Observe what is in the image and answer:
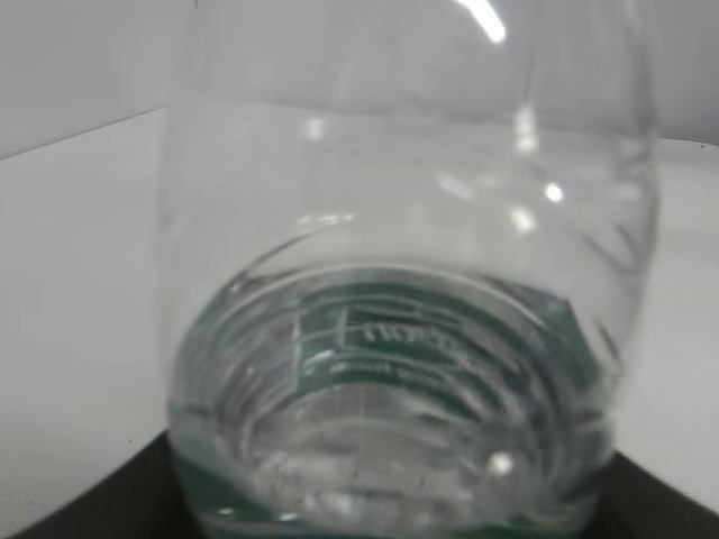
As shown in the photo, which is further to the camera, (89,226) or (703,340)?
(89,226)

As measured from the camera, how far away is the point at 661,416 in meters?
0.201

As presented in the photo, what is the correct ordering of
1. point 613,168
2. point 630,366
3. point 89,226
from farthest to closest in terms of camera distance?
point 613,168, point 89,226, point 630,366

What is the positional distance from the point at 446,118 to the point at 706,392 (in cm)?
31.6

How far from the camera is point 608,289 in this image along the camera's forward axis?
0.928 feet

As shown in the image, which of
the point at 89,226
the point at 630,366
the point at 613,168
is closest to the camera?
the point at 630,366

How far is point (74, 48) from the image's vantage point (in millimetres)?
464

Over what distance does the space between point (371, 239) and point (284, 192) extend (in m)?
0.080

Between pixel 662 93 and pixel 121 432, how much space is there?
537mm

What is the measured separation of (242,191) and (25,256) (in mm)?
131

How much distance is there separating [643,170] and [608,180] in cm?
4.5

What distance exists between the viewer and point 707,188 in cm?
42.5

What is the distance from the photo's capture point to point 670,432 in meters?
0.194

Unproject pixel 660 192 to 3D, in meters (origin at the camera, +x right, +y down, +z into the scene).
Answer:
(0.217, -0.042, 0.402)

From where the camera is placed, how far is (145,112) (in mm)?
548

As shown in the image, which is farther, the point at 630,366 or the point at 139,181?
the point at 139,181

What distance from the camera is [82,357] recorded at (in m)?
0.211

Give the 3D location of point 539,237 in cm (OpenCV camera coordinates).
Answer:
(10.7, -0.8, 32.9)

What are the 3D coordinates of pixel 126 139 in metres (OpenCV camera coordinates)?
(-0.193, -0.092, 0.460)

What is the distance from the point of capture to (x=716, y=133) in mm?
526

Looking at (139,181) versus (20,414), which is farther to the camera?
(139,181)

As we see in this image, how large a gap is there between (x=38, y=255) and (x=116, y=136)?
0.702ft

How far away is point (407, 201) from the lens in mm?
366
